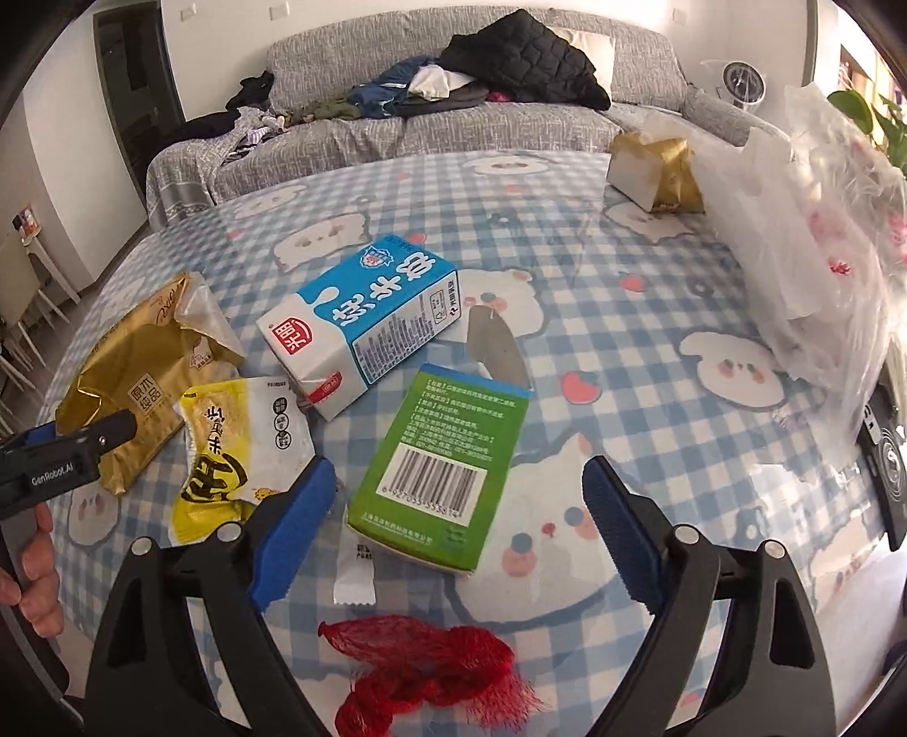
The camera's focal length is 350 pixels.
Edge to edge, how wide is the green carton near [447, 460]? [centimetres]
4.7 cm

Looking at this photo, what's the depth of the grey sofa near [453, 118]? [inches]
30.7 in

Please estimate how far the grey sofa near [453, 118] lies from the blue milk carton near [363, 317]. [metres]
0.896 m

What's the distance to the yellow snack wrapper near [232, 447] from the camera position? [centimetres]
14.7 cm

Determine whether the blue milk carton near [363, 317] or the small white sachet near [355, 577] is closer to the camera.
the small white sachet

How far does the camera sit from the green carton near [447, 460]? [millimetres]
118 mm

